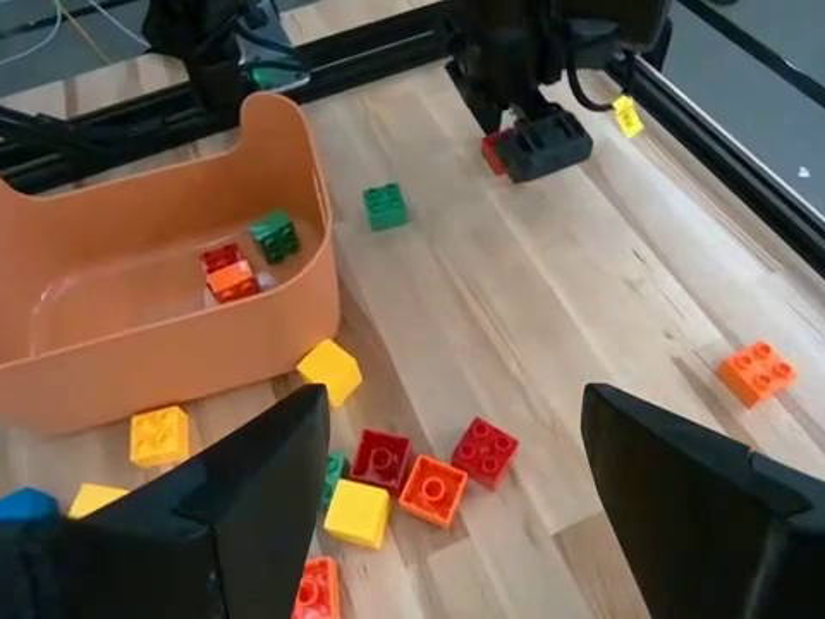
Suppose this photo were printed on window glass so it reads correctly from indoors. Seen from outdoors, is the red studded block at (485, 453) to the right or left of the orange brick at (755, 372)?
Right

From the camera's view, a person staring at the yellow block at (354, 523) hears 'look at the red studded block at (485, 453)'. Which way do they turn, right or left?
Right

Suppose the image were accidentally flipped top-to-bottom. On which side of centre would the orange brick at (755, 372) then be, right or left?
Right

